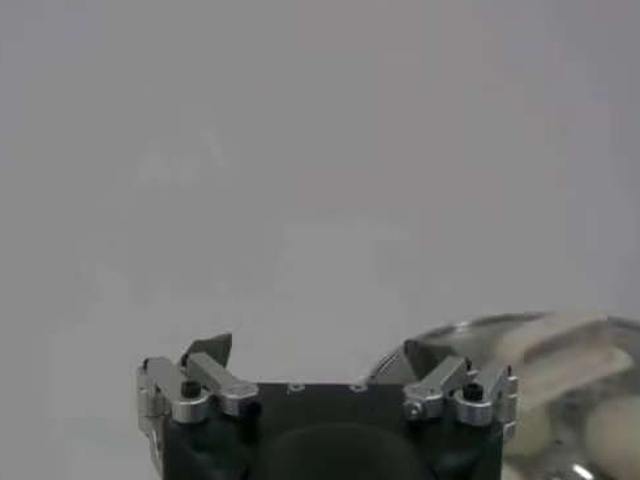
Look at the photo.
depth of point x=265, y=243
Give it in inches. It's about 19.3 in away.
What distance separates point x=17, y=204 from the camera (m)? Maybe 0.424 m.
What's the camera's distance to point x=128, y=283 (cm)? It's 46.3 cm away.
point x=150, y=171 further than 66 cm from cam no
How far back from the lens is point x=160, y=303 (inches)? Somewhere near 18.7 in.
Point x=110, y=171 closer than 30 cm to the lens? no
